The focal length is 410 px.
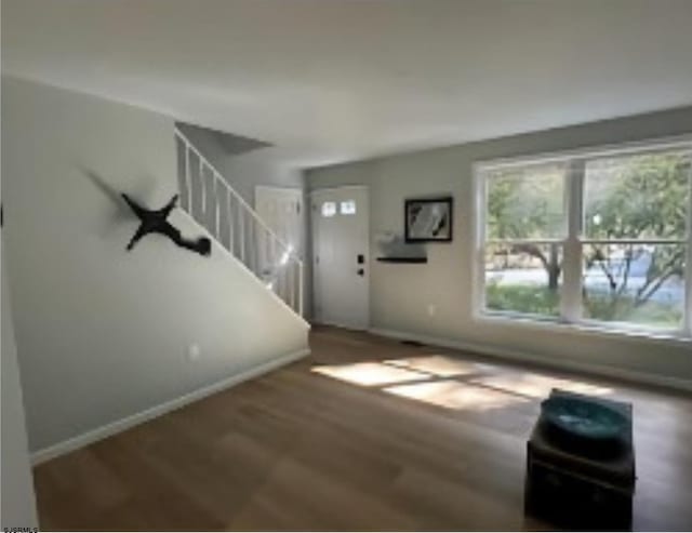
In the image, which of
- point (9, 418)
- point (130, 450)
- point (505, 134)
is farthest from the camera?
point (505, 134)

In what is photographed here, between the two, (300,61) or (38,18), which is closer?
(38,18)

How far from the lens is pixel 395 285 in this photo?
5.38 m

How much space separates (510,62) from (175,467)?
311 centimetres

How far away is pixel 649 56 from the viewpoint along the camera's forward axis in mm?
2318

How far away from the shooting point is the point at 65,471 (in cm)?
247

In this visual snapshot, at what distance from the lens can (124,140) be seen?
296 cm

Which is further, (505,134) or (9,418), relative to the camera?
(505,134)

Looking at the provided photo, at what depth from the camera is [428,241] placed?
4988 millimetres

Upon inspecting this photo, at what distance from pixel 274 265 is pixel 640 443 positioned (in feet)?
13.7

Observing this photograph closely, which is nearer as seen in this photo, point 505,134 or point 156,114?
point 156,114

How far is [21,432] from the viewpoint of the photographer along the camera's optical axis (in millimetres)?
944

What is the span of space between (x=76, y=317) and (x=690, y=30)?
385 centimetres

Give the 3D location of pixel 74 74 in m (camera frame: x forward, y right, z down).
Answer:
(2.41, -1.59, -1.13)

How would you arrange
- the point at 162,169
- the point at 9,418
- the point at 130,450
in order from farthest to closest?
1. the point at 162,169
2. the point at 130,450
3. the point at 9,418

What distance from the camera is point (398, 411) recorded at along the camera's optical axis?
10.5 ft

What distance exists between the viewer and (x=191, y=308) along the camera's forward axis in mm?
3449

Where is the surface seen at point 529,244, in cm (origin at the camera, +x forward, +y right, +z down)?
(437, 195, -23)

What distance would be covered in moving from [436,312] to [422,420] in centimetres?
210

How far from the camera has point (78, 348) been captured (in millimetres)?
2750

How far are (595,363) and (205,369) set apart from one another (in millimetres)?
3649

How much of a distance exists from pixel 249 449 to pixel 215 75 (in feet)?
7.77

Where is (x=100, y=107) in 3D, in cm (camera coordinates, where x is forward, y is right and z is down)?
(282, -169, -109)
